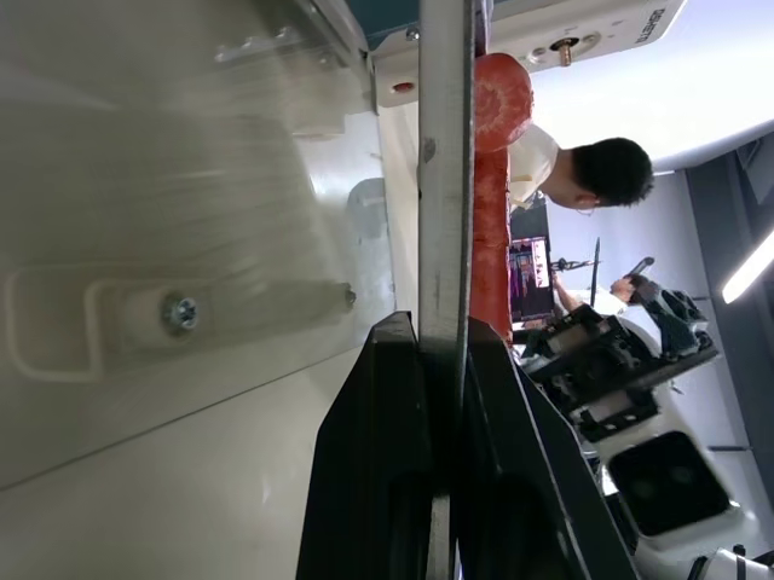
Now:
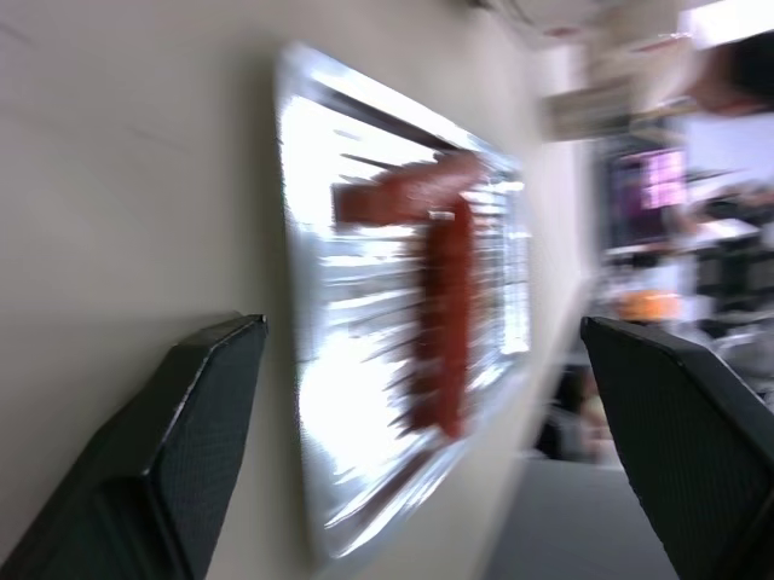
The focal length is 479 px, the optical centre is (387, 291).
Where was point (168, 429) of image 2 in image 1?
on the gripper
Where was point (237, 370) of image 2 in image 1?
on the gripper
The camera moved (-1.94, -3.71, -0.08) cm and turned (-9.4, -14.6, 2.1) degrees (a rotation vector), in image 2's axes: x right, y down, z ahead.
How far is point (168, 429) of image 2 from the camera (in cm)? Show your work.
Same point in image 1: it moves with the camera, so can't triangulate
Estimated depth ~ 6.0 cm
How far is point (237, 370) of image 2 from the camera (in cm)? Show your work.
Same point in image 1: it moves with the camera, so can't triangulate
Estimated depth ~ 8.3 cm
